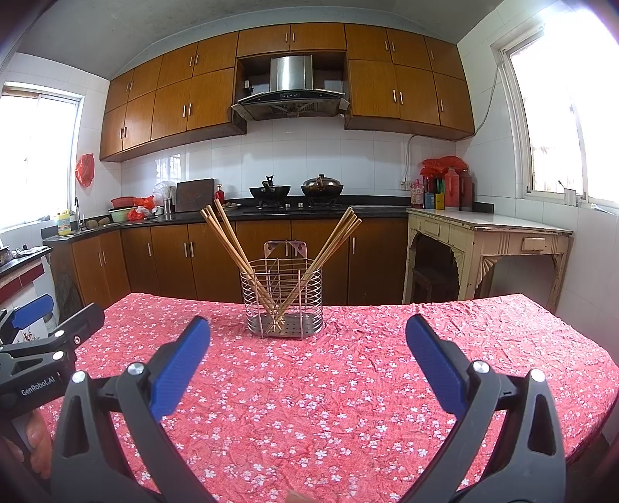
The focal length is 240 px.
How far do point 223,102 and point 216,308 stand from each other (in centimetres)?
165.4

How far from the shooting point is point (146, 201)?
6.199ft

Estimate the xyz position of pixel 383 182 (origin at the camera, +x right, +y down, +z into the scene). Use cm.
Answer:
(64.7, -60.9, 192.7)

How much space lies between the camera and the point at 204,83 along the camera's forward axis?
1.43 meters

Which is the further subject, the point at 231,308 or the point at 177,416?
the point at 231,308

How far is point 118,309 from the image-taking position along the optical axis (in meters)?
0.45

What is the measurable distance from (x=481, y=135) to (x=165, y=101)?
2.66 metres

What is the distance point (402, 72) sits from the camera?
4.461 ft

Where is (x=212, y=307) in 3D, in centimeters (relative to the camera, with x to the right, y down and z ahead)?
(-22.7, 13.0, 51.9)

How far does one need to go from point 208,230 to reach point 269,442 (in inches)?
59.04

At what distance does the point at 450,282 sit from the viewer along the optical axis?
1.06 m

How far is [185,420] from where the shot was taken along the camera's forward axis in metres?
0.21

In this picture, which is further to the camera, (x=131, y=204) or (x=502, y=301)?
(x=131, y=204)

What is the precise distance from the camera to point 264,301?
0.41m

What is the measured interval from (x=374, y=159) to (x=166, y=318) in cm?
193.3

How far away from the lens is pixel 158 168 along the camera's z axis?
196.1cm

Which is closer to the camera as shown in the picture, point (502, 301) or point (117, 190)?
point (502, 301)

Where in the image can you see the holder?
(281, 300)
